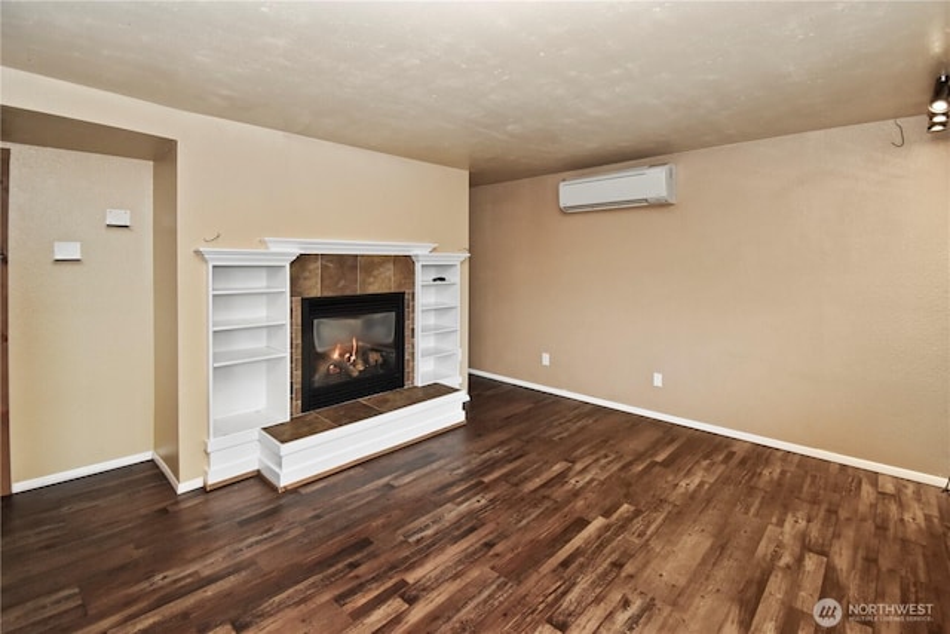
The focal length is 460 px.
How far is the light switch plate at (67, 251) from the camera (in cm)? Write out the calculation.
Opposite edges: (53, 251), (81, 251)
Physical span ≈ 18.5 cm
Span in the image = 81 − 53 = 28 px
Distance = focal length × physical span ÷ span in the image = 460 × 18.5 ÷ 28 = 303.9 cm
